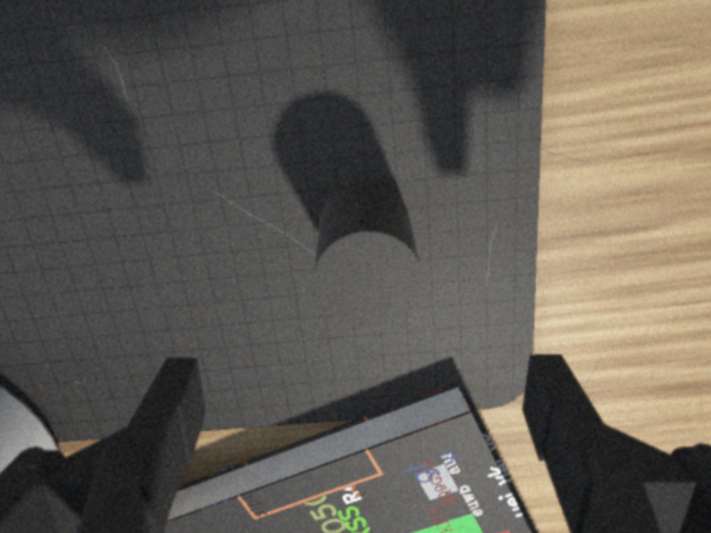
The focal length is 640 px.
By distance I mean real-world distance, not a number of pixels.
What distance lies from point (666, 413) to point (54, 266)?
19.9 centimetres

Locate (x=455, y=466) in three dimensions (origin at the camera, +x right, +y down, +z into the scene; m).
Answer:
(0.031, 0.062, 0.200)

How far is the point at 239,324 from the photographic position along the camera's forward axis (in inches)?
7.68

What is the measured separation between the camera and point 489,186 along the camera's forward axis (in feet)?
0.577

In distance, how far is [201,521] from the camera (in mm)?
211

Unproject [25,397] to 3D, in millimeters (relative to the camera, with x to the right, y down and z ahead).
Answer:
(-108, 43, 207)

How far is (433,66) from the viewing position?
0.162 meters

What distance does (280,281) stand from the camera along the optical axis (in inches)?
7.42

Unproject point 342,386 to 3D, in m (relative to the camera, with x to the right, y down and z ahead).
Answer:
(-0.004, 0.038, 0.206)

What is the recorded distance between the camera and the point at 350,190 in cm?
17.1

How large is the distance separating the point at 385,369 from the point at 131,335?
0.261ft

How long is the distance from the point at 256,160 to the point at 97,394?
0.319 feet

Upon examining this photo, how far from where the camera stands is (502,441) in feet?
0.720

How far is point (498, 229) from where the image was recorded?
18.2 centimetres

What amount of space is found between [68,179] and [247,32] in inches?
2.52

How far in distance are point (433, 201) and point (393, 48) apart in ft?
0.138

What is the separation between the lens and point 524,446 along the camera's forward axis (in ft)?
0.724
